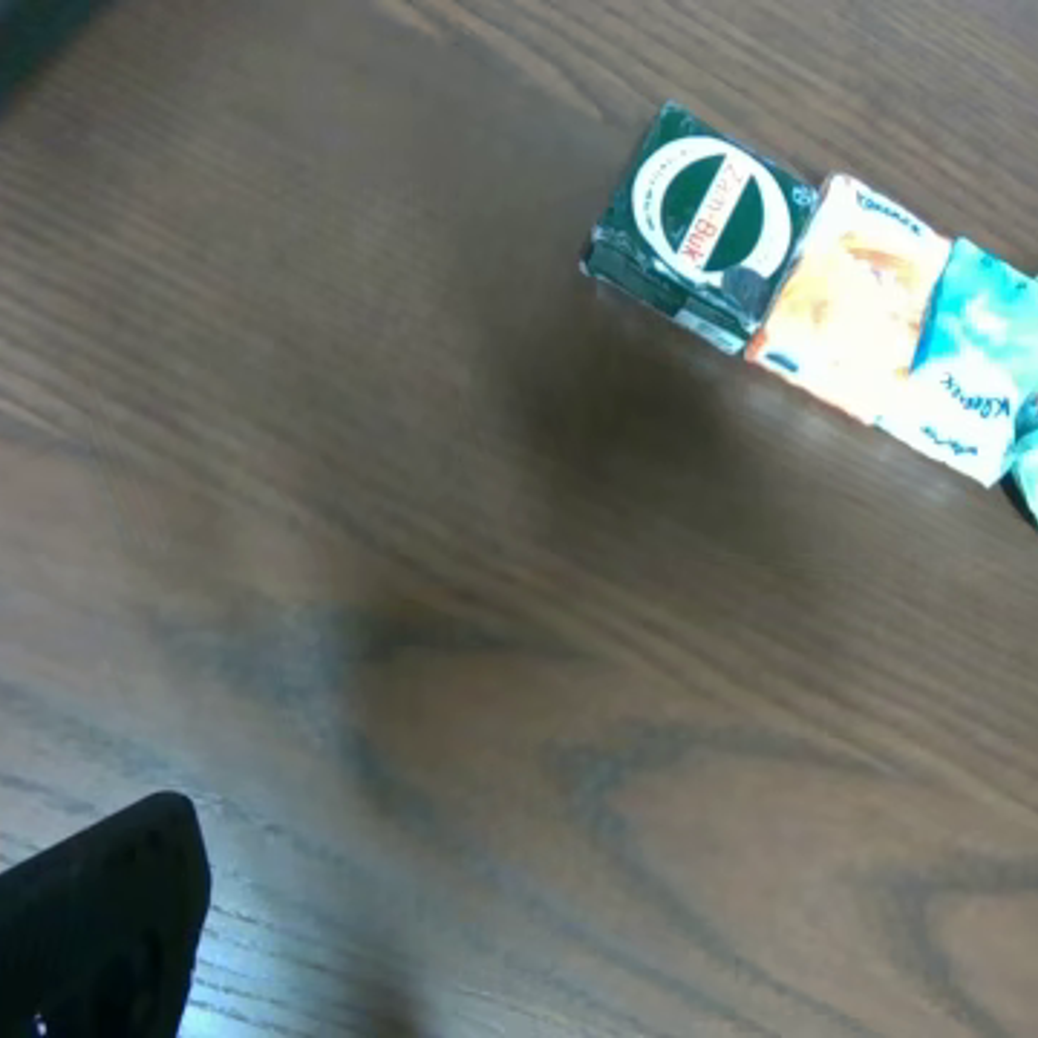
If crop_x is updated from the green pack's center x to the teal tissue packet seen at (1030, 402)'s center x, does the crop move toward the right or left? right
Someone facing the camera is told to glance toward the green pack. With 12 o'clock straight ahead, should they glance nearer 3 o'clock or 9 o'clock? 9 o'clock
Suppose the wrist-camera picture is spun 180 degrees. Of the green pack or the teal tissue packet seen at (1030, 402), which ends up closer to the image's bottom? the green pack
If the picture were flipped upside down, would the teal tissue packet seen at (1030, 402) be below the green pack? no
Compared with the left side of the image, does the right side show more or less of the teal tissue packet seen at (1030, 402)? more
